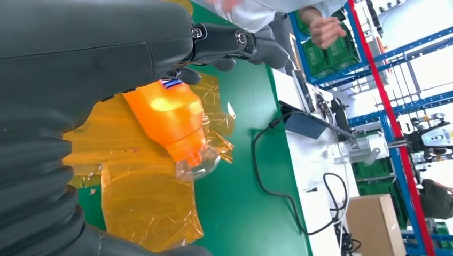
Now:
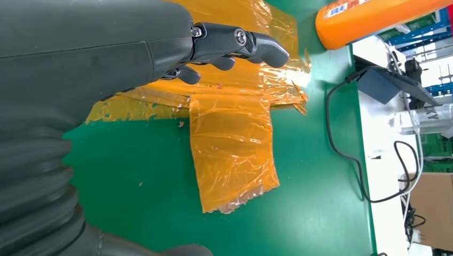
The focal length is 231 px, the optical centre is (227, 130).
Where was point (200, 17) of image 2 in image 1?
hidden
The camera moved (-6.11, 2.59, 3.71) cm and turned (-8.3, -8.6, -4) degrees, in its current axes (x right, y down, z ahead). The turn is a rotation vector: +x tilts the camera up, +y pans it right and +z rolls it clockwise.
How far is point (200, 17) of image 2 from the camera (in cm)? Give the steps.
Same point in image 1: hidden, so can't triangulate
Depth by eye ≈ 25.6 cm
